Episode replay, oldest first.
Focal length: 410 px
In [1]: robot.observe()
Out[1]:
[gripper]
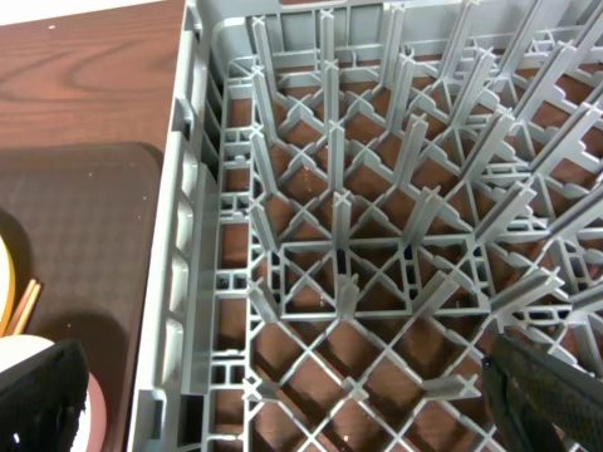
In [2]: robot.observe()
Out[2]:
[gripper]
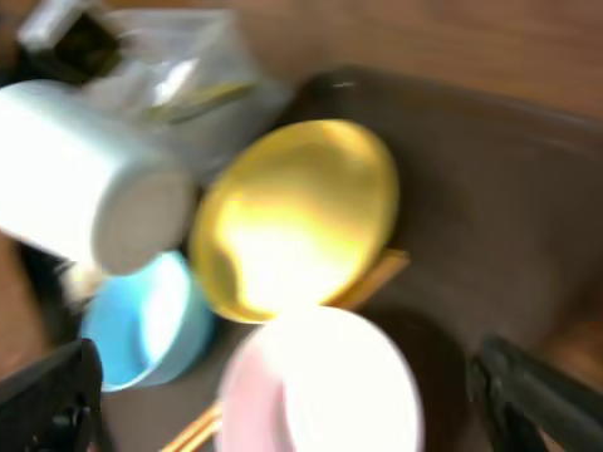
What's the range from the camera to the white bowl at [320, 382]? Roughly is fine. Close to 27 centimeters.
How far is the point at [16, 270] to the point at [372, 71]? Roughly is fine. My estimate is 56 centimeters.
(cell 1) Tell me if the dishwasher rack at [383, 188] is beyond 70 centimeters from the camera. no
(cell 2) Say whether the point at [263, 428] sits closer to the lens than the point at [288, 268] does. yes
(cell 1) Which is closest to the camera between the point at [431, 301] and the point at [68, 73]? The point at [431, 301] is closer.
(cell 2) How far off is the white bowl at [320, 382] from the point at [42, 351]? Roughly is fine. Somewhere around 37 centimeters.
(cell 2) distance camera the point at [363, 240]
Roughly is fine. Estimated at 30 centimeters.
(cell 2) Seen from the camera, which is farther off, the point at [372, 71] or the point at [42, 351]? It's the point at [42, 351].
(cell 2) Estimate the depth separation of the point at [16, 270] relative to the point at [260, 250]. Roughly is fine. 22 centimeters behind.
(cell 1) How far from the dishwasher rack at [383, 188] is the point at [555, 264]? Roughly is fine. About 14 centimeters.
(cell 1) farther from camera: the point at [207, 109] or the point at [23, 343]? The point at [207, 109] is further away.
